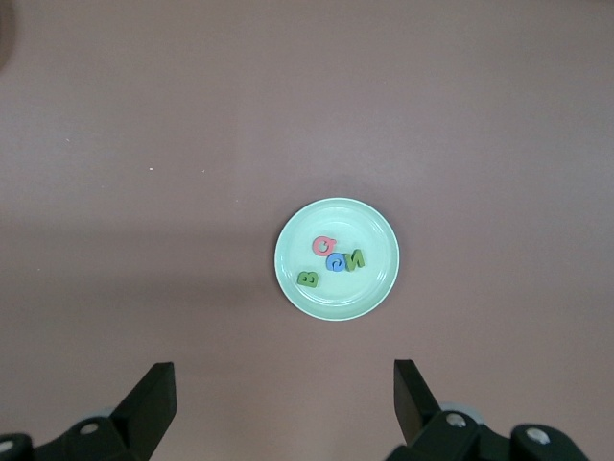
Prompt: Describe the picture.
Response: A mint green plate holding a few small colorful letters sits on a plain brownish surface, with two black gripper fingers at the bottom edge.

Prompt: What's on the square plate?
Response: The plate is round; it holds colorful letters.

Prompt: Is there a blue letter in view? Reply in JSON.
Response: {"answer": "yes"}

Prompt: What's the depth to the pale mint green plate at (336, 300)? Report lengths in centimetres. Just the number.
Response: 61.5

